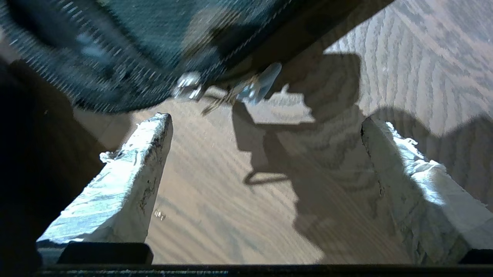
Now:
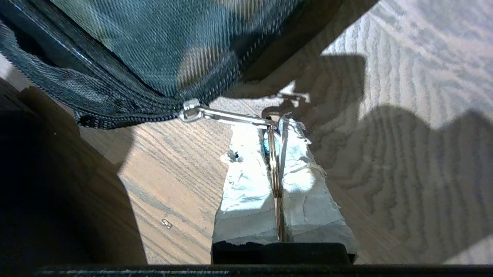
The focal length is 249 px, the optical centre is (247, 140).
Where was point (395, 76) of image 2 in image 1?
[414, 78]
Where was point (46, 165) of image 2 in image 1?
[34, 145]
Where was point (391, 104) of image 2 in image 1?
[406, 107]
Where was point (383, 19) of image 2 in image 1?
[408, 17]
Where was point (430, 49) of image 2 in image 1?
[453, 53]
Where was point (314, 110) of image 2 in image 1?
[325, 108]
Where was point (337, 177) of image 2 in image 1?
[342, 179]
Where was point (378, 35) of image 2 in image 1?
[401, 34]
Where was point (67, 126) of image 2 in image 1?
[59, 104]
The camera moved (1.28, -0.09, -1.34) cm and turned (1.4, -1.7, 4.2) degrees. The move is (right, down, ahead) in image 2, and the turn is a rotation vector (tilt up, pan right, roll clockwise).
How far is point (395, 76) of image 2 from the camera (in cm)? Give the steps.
Match in image 1: (414, 78)
Lens distortion: small
With the camera's turn undone = (414, 78) rotated by (-1.4, 1.7, -4.2) degrees = (419, 71)
Disparity in x = 419 − 395 = 24 px
Pixels from centre = 419 − 247 = 172 px
Depth = (focal length × move right − pixels from centre × move ahead) / disparity = (249 × 1.28 − 172 × (-1.34)) / 24 = (318.72 − (-230.48)) / 24 = 549.2 / 24 = 22.9 cm
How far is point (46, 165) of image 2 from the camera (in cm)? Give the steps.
Match in image 1: (34, 145)
Lens distortion: small
With the camera's turn undone = (34, 145) rotated by (-1.4, 1.7, -4.2) degrees = (47, 166)
Disparity in x = 47 − 46 = 1 px, too small to triangulate
Depth by eye ≈ 34.2 cm
